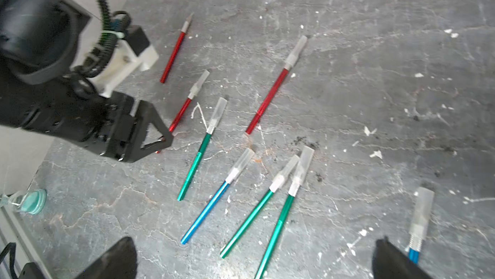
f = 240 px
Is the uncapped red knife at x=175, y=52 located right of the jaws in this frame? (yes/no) no
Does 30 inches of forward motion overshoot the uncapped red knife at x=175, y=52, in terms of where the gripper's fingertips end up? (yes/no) yes
